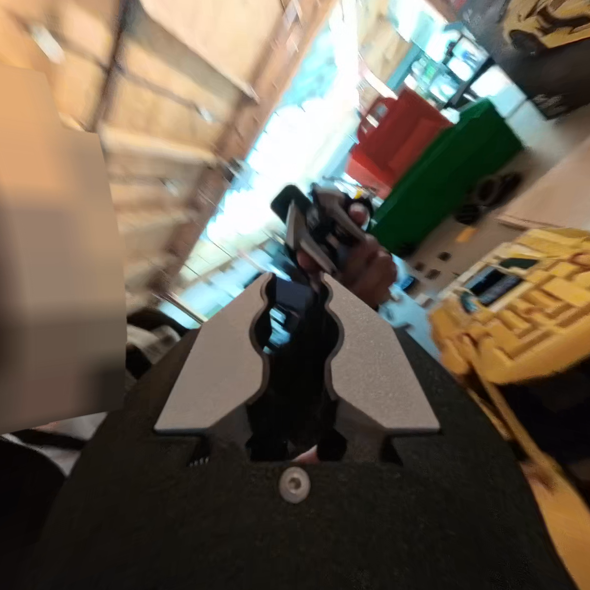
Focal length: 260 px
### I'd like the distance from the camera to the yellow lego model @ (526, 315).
13.2cm

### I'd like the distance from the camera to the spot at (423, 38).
446.7cm

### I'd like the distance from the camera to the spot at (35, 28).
200.0cm

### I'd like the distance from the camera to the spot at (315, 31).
432.1cm

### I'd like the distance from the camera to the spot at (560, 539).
8.4cm

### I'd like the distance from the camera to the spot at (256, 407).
7.0cm

